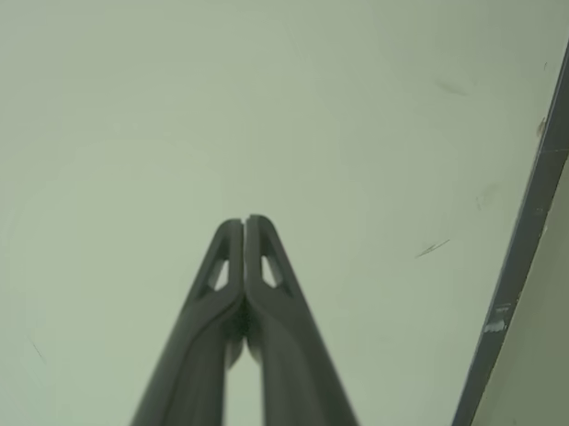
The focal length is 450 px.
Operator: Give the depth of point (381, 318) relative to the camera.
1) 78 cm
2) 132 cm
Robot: 1
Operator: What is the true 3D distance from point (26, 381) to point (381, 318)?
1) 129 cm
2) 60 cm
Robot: 2
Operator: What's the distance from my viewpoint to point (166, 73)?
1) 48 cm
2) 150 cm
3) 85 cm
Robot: 1
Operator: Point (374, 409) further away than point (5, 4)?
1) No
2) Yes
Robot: 2
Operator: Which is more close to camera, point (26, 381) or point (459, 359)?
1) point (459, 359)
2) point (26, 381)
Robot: 2
